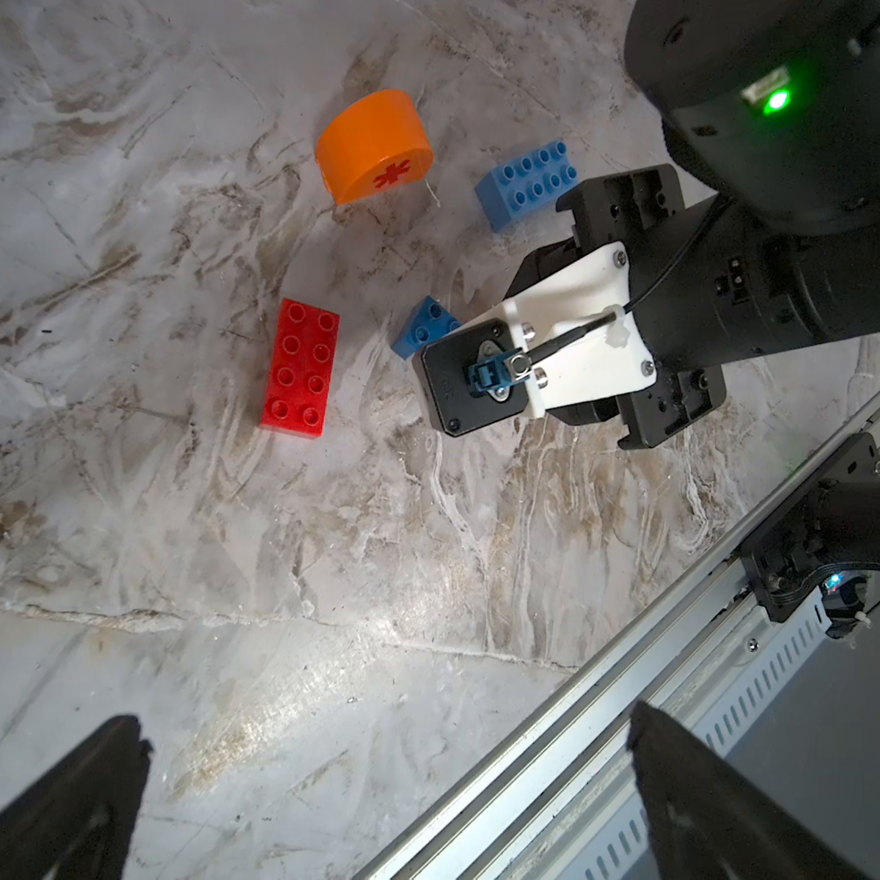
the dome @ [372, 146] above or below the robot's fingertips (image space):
above
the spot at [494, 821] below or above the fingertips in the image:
below
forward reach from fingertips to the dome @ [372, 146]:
245mm
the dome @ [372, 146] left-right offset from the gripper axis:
8mm left
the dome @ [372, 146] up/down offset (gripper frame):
107mm up
